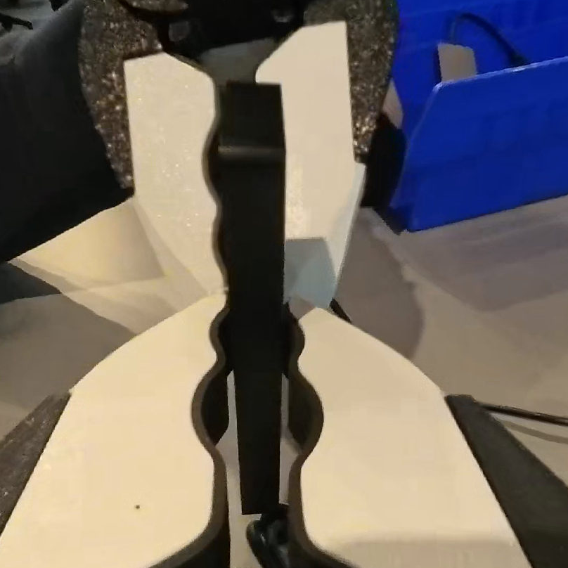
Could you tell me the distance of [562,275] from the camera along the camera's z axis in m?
0.353

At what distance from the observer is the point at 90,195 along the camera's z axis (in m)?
0.286

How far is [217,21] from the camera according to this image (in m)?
0.176

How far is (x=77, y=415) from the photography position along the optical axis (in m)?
0.086

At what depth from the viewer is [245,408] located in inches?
5.02

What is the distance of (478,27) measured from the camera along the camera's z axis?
54.0cm

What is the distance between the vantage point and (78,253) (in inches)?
15.36

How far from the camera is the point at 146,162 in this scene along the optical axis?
0.541ft
